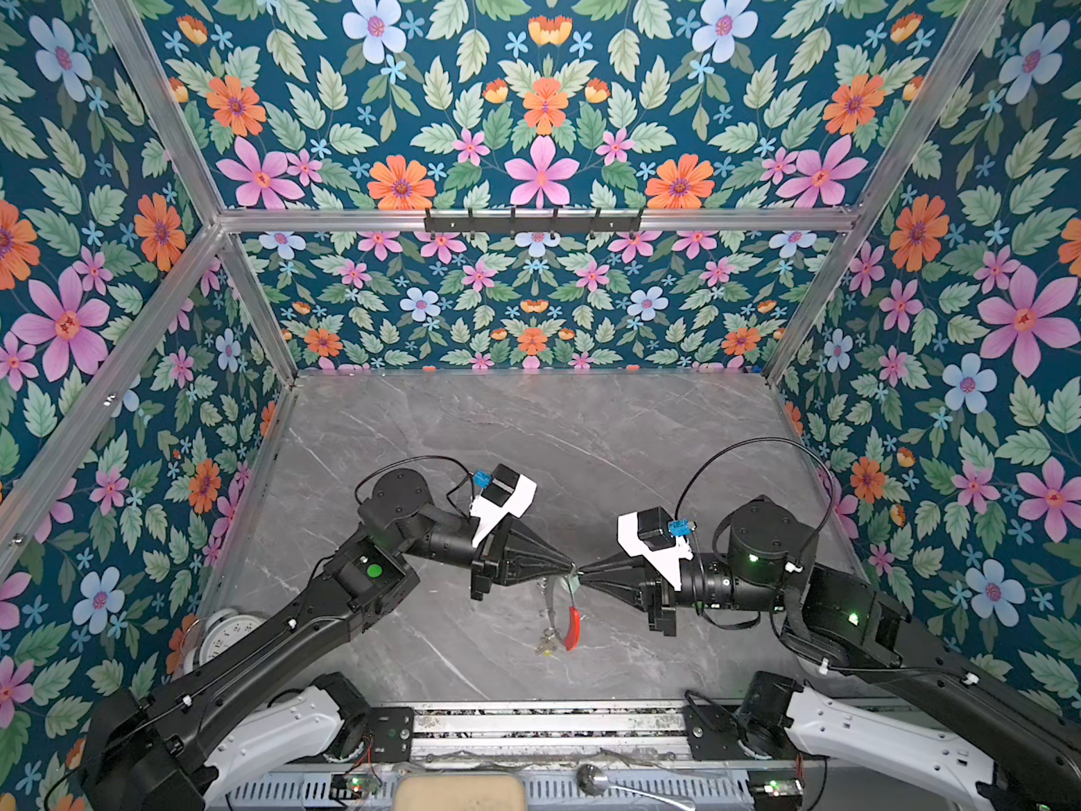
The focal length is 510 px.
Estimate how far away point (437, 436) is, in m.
1.117
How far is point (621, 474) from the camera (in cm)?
105.4
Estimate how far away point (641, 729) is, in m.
0.767
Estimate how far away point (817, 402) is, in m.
1.112
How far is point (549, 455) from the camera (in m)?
1.089
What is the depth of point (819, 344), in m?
1.109
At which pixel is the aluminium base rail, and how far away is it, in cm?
(659, 732), 76.5 cm
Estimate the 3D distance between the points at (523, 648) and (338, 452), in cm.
55.5
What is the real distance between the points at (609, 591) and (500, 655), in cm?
35.5
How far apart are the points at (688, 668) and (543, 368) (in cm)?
71.9
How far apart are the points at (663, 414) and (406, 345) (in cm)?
61.8
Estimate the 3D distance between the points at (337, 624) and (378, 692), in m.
0.383
